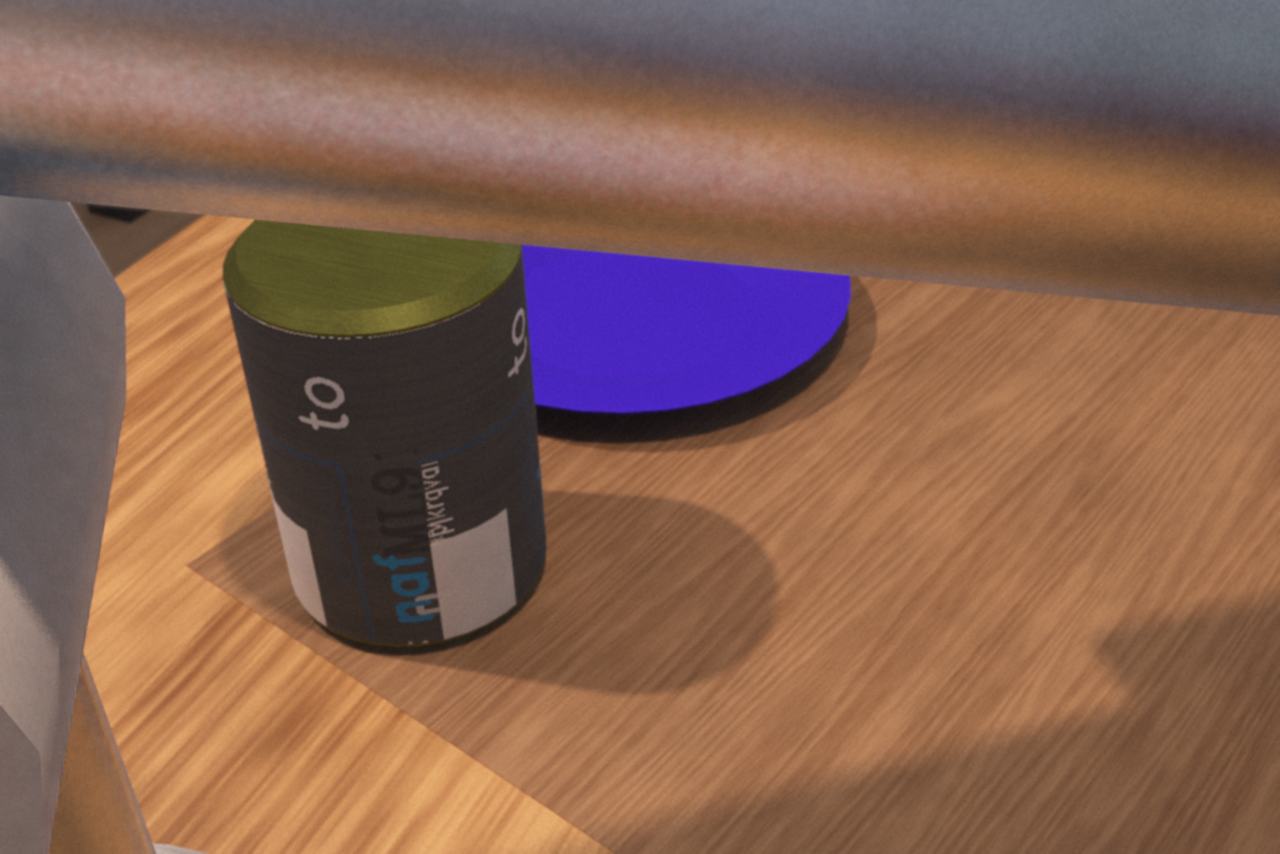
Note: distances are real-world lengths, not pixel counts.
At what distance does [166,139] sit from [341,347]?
192 mm

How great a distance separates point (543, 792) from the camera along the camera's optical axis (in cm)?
36.5

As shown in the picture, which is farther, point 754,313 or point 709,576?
point 754,313

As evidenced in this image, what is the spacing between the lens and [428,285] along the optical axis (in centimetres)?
34.7

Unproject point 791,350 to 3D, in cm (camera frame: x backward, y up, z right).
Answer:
(-49.1, 2.5, 5.0)

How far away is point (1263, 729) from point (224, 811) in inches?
10.33

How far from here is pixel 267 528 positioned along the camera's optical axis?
44.7 centimetres

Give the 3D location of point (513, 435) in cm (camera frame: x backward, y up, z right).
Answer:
(-38.2, -0.2, -3.3)

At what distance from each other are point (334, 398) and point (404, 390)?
1.7cm

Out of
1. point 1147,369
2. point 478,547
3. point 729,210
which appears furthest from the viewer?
point 1147,369

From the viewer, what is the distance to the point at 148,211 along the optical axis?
8.049ft

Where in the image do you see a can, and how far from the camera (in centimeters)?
(393,424), 35.5 centimeters

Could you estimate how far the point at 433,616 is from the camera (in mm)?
395

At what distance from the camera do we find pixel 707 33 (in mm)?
160

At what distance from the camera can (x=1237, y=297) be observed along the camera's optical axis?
217 mm

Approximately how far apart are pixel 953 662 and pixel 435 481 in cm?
14.7

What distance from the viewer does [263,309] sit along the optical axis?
34.5 cm

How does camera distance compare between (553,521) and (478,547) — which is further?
(553,521)
